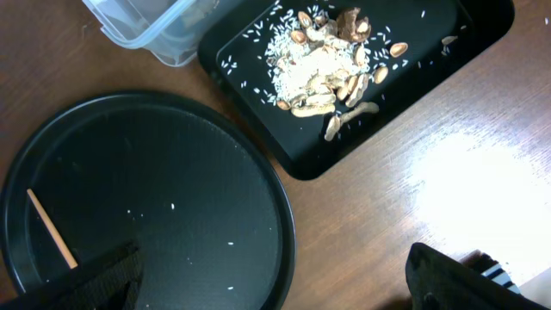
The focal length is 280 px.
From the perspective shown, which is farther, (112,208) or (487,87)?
(112,208)

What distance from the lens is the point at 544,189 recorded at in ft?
1.055

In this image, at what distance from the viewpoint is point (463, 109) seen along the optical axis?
12.40 inches

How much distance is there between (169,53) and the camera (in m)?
0.287

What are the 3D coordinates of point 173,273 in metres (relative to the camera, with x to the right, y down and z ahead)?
(-0.127, 0.152, 0.356)

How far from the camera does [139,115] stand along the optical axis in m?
0.332

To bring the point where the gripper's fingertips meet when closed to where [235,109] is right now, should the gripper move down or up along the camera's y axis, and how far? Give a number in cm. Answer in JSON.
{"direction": "up", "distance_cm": 8.6}

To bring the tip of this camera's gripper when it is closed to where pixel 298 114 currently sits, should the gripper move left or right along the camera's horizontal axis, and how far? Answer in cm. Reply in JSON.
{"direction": "right", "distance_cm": 2.9}

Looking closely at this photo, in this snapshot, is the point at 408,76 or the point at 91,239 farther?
the point at 91,239

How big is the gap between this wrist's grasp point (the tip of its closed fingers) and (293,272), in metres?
0.265

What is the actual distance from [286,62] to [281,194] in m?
0.146

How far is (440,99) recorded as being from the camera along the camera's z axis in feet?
1.032

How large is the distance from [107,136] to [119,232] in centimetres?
12.3

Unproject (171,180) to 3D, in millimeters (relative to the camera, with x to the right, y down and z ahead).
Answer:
(-123, 32, 339)

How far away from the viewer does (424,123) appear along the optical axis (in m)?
0.319

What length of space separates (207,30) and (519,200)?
0.405 metres

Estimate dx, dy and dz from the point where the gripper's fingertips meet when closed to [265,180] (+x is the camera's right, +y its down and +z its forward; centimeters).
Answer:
(-0.9, -0.4, 23.6)

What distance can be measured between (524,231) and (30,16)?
637mm

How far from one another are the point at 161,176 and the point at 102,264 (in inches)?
10.99

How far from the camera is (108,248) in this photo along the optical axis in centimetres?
35.7

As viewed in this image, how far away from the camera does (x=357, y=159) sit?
1.077ft

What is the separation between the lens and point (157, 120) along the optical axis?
1.085ft

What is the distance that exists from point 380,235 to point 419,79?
0.187 m

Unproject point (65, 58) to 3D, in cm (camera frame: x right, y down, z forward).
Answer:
(-24.9, -11.5, 33.0)
